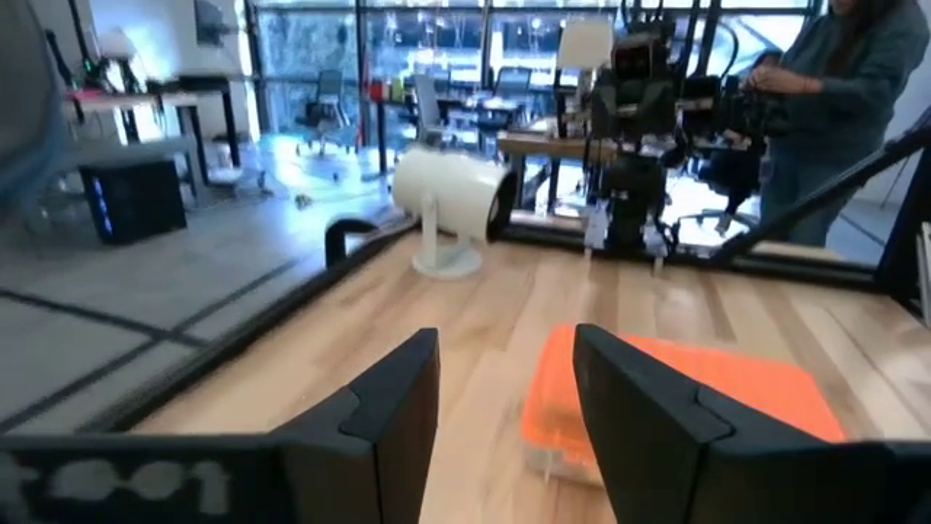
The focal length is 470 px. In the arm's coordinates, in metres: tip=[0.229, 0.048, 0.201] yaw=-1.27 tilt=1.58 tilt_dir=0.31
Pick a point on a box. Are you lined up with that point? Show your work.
Box: at (742, 382)
Spot straight below the gripper: below the picture
Gap right in the picture ≈ 0.201 m
Gap up in the picture ≈ 0.208 m
Picture right, in the arm's axes = (cos(yaw), sin(yaw)) = (cos(-1.27), sin(-1.27)) = (0.296, -0.955)
Picture up, in the arm's axes = (-sin(yaw), cos(yaw)) = (0.955, 0.296)
Move = gap right × picture right + gap up × picture up = 0.201 × (0.296, -0.955) + 0.208 × (0.955, 0.296) = (0.258, -0.130) m
Target = tip + move = (0.229, 0.048) + (0.258, -0.130) = (0.487, -0.082) m
Distance to move = √(0.258² + (-0.130)²) = 0.289 m
Lined up (within 0.02 m)? 0.289 ≥ 0.02, so no
